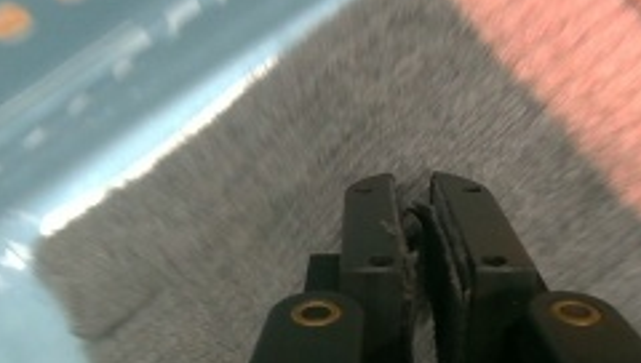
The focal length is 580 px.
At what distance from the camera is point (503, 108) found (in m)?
0.122

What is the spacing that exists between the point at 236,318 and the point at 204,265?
0.043 ft

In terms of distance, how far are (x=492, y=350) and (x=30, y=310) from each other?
111mm

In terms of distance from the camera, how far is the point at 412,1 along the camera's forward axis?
0.408 ft

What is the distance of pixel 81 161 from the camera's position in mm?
145

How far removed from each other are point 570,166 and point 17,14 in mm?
119

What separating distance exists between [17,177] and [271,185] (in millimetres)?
65

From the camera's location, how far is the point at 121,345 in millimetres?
122

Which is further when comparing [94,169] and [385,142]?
[94,169]

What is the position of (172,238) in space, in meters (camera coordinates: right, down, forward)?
(-0.031, 0.012, 0.124)

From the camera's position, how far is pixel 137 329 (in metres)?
0.122

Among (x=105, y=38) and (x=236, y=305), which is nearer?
(x=236, y=305)

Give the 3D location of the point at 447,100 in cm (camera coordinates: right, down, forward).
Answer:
(2.6, -1.7, 12.0)

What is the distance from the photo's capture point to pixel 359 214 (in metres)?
0.095

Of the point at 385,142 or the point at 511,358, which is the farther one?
the point at 385,142

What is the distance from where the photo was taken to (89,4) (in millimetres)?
137

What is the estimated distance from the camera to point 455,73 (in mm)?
124

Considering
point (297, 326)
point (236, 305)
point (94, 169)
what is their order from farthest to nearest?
point (94, 169)
point (236, 305)
point (297, 326)

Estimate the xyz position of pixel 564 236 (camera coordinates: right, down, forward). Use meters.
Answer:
(0.049, 0.011, 0.112)

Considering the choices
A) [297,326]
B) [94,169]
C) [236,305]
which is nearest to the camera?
[297,326]

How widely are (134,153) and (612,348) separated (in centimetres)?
11.5

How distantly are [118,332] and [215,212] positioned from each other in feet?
0.105

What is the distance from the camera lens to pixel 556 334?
6.7 centimetres
